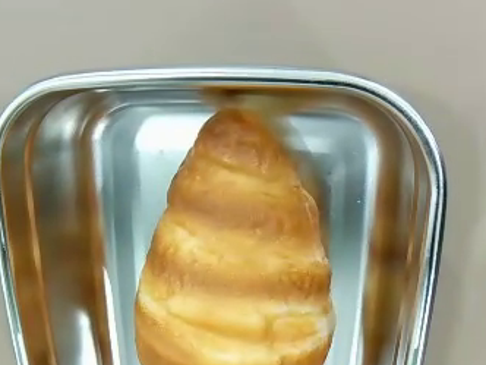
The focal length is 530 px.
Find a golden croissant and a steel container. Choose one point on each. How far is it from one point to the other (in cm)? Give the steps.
Golden croissant: pixel (234, 289), depth ≈ 15.9 cm
Steel container: pixel (16, 333), depth ≈ 16.4 cm
Offset across the image ≈ 7.3 cm
Depth offset = 16.4 − 15.9 = 0.5 cm
Distance = √(offset across the image² + depth offset²) = √(7.3² + 0.5²) = 7.3 cm
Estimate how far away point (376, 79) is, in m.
0.17
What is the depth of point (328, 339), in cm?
17.1
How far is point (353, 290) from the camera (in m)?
0.19
